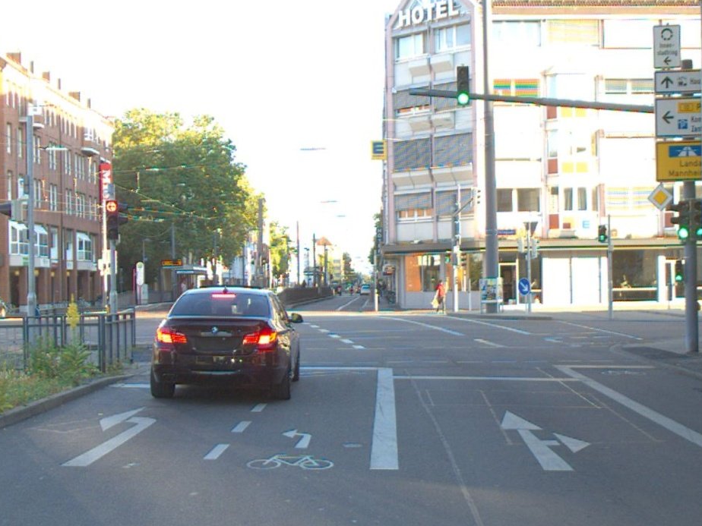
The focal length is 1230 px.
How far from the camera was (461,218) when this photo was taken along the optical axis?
231 ft

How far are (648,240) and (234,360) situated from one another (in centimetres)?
5654

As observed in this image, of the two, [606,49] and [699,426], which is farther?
[606,49]

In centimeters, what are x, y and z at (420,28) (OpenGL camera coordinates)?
(411, 1319, -7248)

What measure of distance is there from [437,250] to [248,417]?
56.9 m

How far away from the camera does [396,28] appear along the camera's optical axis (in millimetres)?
74002

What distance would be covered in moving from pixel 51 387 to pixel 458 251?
5142 centimetres

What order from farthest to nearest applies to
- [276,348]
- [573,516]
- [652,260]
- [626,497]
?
[652,260] > [276,348] > [626,497] > [573,516]

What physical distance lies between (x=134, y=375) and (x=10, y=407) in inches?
235

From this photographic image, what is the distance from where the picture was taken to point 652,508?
891 centimetres

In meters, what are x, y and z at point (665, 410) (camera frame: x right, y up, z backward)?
(4.08, -1.83, -15.81)

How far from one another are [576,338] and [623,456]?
2227 centimetres

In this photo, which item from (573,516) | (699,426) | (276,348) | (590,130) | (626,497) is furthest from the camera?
(590,130)

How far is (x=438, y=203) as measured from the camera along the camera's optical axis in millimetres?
71544

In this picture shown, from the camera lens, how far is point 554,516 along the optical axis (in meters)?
8.59

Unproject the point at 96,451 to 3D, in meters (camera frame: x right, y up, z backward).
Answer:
(-2.43, -1.71, -11.75)

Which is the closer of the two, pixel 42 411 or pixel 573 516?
pixel 573 516

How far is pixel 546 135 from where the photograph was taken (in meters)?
70.3

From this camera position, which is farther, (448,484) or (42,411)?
(42,411)

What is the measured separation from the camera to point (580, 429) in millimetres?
13730

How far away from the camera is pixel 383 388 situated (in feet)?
59.9

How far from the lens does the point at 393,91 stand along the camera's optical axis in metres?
73.9

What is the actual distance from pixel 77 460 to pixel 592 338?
23.8 m
